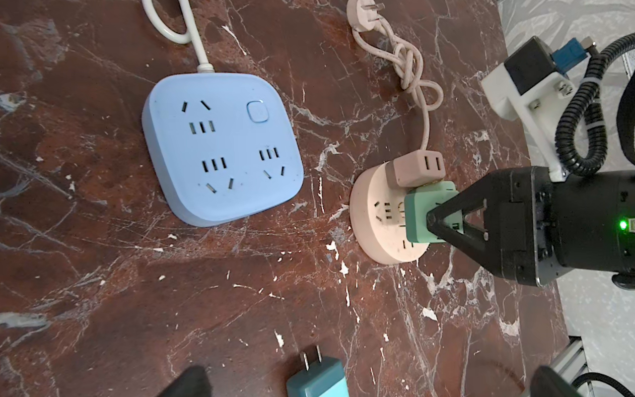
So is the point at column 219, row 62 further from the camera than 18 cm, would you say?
Yes
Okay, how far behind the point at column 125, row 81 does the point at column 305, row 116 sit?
About 7.9 cm
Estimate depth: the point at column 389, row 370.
About 33.4 cm
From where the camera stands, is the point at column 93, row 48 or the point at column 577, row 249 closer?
The point at column 577, row 249
